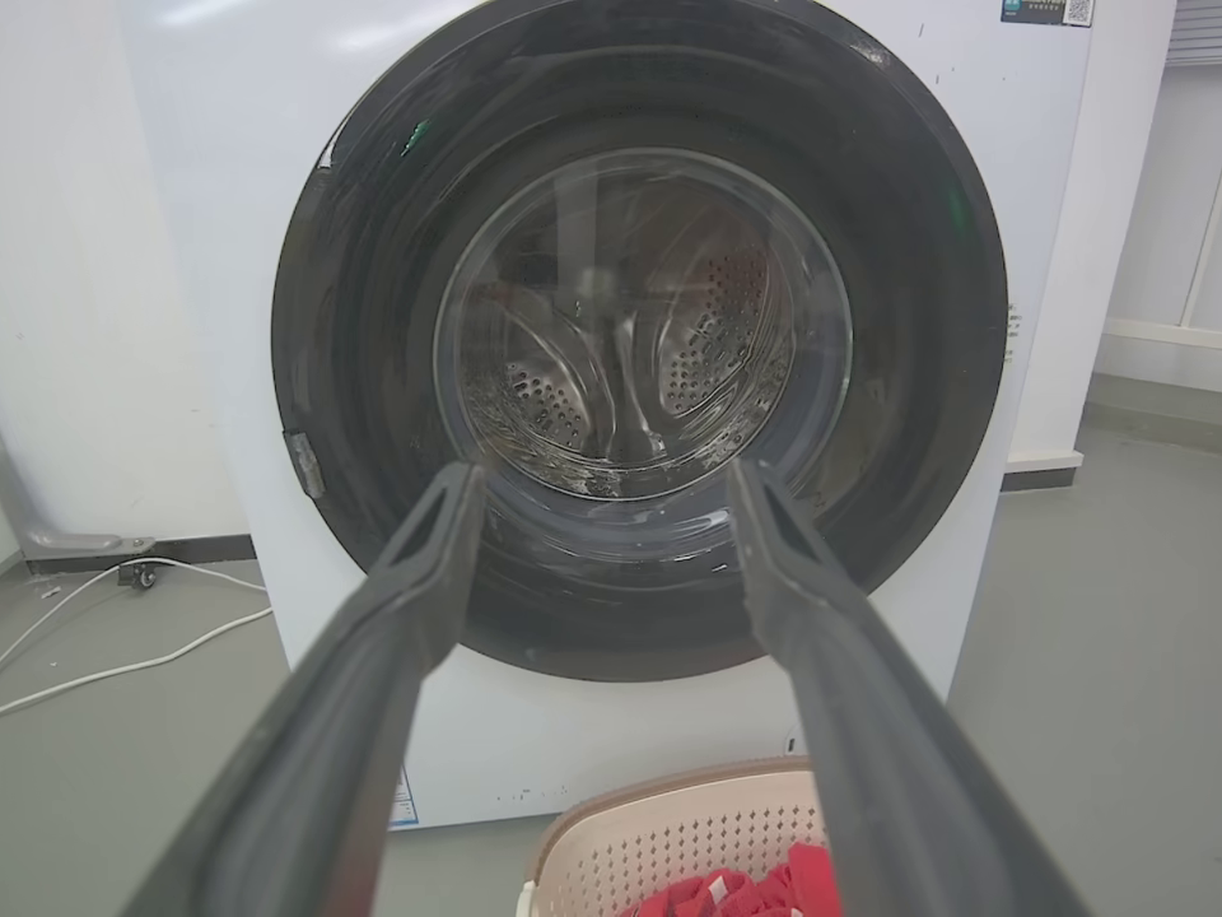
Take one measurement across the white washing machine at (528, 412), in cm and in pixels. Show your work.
Real size ≈ 59.8 cm
Edge pixels: (222, 412), (1013, 412)
Size in pixels = 1013 - 222 = 791 px
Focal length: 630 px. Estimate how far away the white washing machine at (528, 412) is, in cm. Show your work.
Distance = focal length * real size / size in pixels = 630 * 59.8 / 791 = 47.6 cm
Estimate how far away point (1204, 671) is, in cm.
80.0
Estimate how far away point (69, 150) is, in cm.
84.4
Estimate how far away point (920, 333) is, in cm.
43.1
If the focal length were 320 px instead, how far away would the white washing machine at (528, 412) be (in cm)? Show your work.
Distance = focal length * real size / size in pixels = 320 * 59.8 / 791 = 24.2 cm
